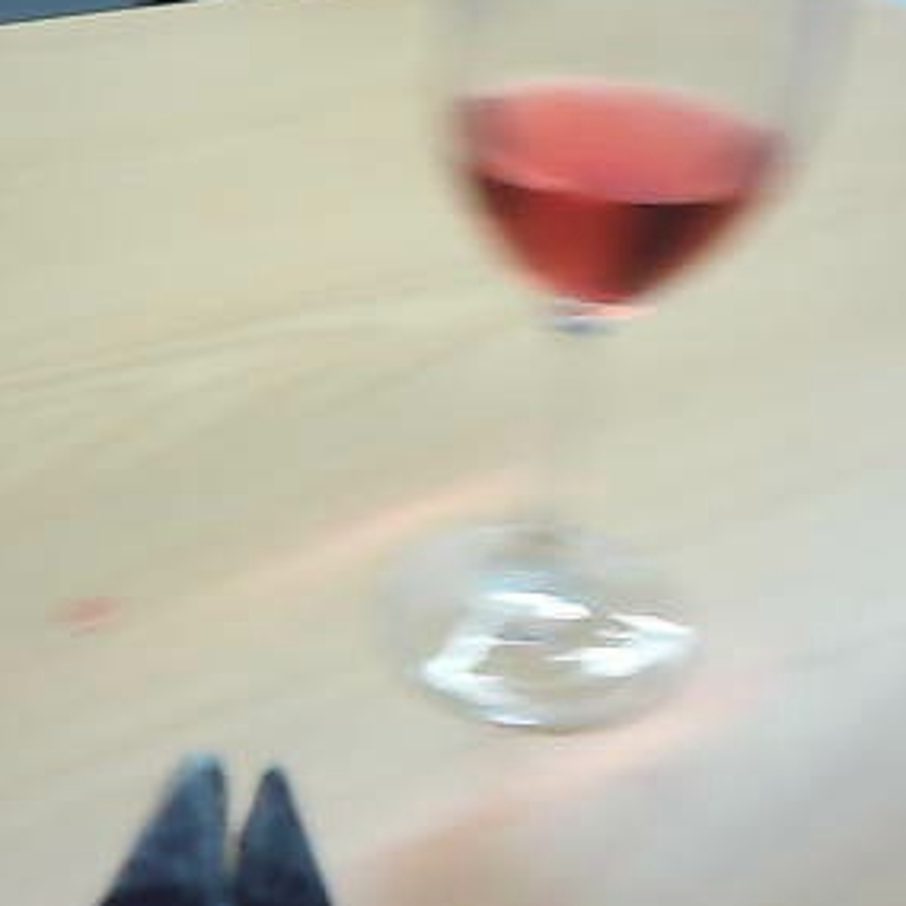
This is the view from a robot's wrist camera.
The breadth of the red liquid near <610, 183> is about 5 centimetres.
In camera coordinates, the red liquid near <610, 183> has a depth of 27 centimetres.
